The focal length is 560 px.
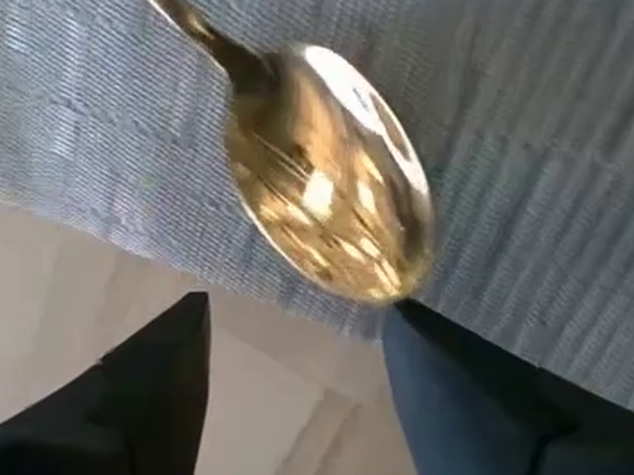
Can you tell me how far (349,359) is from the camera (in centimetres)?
13.0

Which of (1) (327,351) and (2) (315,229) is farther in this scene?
(1) (327,351)

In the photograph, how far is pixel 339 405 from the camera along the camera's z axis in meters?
0.14

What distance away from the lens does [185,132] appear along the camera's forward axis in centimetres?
12.0

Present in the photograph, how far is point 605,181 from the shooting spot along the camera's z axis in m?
0.11

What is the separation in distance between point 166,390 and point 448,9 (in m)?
0.08

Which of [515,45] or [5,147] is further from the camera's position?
[5,147]

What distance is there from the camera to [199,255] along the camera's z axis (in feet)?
0.42

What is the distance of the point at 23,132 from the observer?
0.13m

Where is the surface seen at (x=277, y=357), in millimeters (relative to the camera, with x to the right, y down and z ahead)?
(-10, 29, 134)

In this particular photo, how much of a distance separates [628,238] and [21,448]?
109 millimetres

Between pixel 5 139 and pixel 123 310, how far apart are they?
5.2cm

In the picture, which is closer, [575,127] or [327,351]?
[575,127]

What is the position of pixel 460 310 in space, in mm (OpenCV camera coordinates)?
(30, 15, 121)

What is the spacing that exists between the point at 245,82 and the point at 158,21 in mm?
26

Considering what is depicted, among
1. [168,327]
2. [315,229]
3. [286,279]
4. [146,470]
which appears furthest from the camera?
[286,279]

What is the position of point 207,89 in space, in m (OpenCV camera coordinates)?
(-0.024, -0.032, 0.116)

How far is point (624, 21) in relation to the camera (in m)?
0.10

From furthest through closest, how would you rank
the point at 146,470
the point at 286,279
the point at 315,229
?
the point at 286,279
the point at 315,229
the point at 146,470

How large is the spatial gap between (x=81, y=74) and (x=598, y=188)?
11.0 centimetres

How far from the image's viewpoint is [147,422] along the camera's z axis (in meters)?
0.06

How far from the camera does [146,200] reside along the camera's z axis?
0.13 m

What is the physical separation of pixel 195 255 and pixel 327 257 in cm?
3.8
